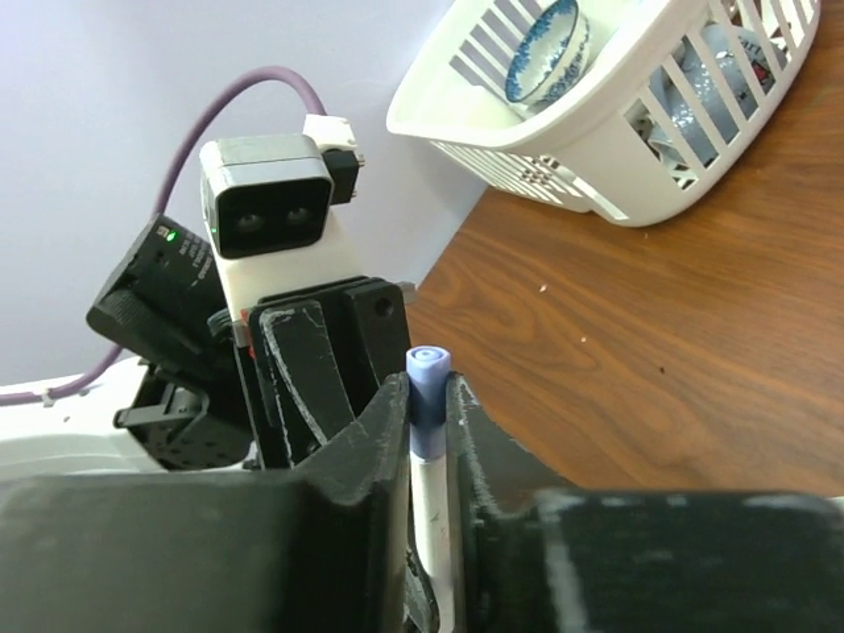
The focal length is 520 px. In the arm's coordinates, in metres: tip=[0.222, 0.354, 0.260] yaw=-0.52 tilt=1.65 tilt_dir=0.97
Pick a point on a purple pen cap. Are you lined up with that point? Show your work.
Purple pen cap: pixel (426, 383)
Going straight down, the gripper lands at: (782, 590)
Error right in the image ≈ 0.006 m, after correcting for the viewing angle (in raw pixels, the point is left of the landing spot)
Error up in the image ≈ -0.005 m, after correcting for the viewing angle (in raw pixels, the point is above the landing spot)
Image right, in the arm's axes = (cos(yaw), sin(yaw)) = (cos(-0.52), sin(-0.52)) = (0.868, -0.497)
Image up, in the arm's axes = (-sin(yaw), cos(yaw)) = (0.497, 0.868)
Move = error right · image right + error up · image up = 0.006 · (0.868, -0.497) + (-0.005) · (0.497, 0.868) = (0.003, -0.007) m
New position = tip + move = (0.222, 0.354) + (0.003, -0.007) = (0.225, 0.347) m
Distance to move = √(0.003² + (-0.007)²) = 0.008 m
Lined up (within 0.02 m)? 0.008 < 0.02, so yes
